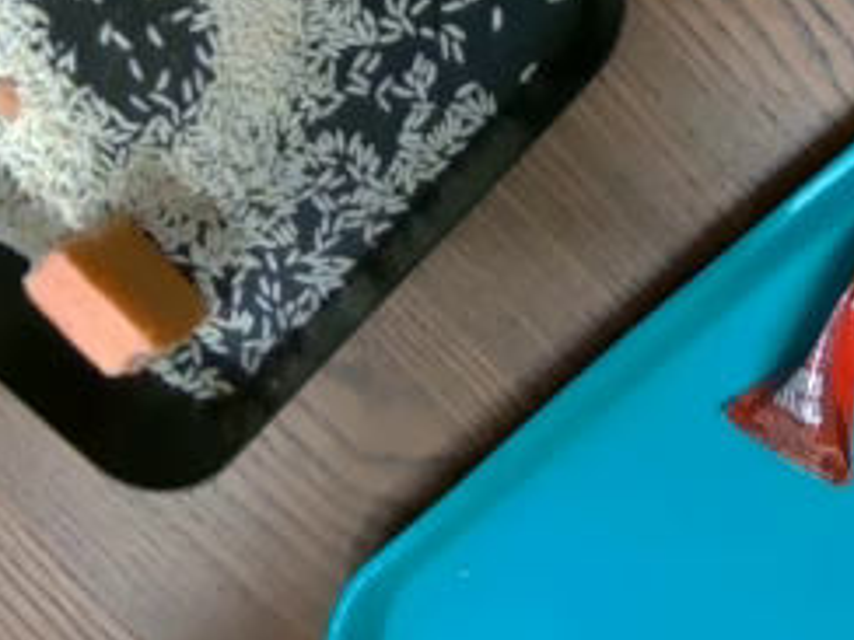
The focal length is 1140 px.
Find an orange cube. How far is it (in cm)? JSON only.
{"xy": [110, 288], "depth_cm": 29.0}
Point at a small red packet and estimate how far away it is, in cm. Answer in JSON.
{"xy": [796, 417], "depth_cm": 29.1}
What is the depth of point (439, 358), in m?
0.323
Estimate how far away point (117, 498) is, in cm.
34.5
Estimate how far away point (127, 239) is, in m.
0.311
